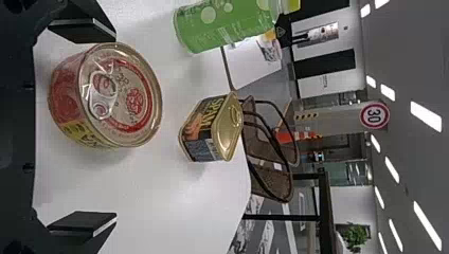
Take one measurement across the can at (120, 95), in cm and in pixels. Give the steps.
Physical size ~ 7.9 cm
Edges: (49, 95), (160, 95)
Size in pixels = 160 - 49 = 111 px
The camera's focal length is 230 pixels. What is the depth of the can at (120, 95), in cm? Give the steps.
Depth = focal length * physical size / size in pixels = 230 * 7.9 / 111 = 16.4 cm
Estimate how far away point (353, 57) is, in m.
6.924
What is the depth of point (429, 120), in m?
3.682
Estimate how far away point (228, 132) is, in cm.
28.8
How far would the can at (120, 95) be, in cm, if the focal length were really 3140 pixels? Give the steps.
Depth = focal length * physical size / size in pixels = 3140 * 7.9 / 111 = 223.5 cm
